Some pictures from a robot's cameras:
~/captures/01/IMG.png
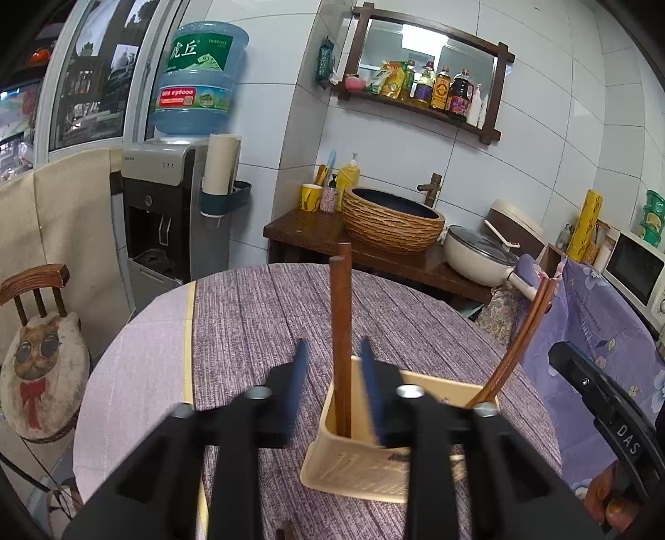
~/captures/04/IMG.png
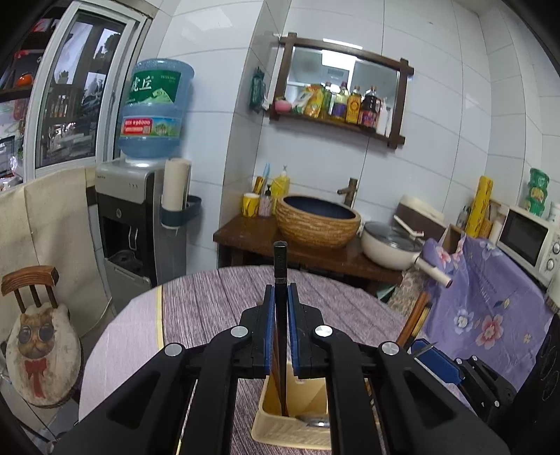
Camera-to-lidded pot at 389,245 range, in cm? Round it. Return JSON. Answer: {"result_cm": 73}
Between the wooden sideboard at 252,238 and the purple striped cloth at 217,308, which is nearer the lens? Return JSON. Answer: {"result": "purple striped cloth"}
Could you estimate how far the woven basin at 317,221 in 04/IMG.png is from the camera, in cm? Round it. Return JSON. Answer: {"result_cm": 77}
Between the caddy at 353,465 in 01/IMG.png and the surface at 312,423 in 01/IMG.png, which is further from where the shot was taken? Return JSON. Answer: {"result": "surface at 312,423 in 01/IMG.png"}
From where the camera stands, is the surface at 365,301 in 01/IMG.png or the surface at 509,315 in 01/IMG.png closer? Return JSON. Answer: {"result": "surface at 365,301 in 01/IMG.png"}
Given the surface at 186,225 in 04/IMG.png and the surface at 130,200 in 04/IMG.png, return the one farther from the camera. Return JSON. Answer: {"result": "surface at 186,225 in 04/IMG.png"}
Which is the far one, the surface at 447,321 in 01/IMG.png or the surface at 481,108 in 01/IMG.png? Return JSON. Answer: {"result": "surface at 481,108 in 01/IMG.png"}
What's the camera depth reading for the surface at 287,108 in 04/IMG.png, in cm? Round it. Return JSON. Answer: {"result_cm": 94}
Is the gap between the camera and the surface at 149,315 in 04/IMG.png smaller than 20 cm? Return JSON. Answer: {"result": false}
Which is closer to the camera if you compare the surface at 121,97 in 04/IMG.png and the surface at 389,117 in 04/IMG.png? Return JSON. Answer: {"result": "surface at 121,97 in 04/IMG.png"}
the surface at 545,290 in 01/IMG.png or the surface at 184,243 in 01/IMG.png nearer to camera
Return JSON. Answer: {"result": "surface at 545,290 in 01/IMG.png"}
